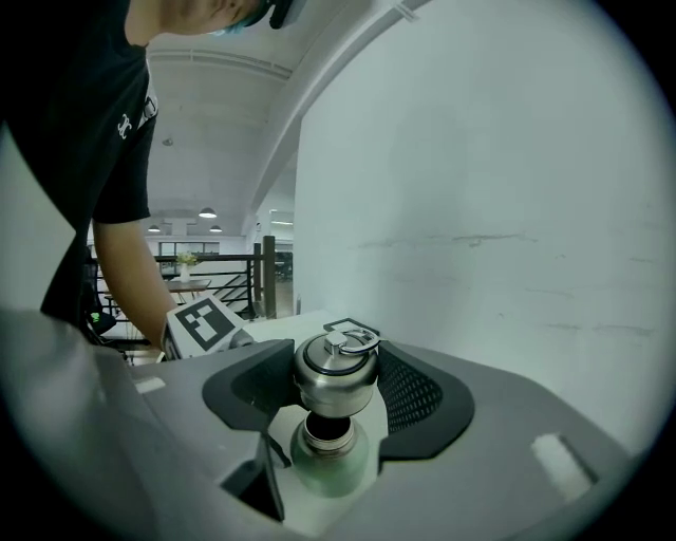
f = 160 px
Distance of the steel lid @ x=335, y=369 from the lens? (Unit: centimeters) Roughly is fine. Roughly 8 centimeters
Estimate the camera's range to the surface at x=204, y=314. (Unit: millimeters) Roughly 139 millimeters
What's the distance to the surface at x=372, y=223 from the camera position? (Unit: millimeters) Roughly 480 millimeters
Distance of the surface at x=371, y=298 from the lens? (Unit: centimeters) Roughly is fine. Roughly 49 centimeters
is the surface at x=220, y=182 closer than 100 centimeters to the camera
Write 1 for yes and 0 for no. 0
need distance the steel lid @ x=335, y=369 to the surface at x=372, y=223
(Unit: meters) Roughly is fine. Roughly 0.45 meters
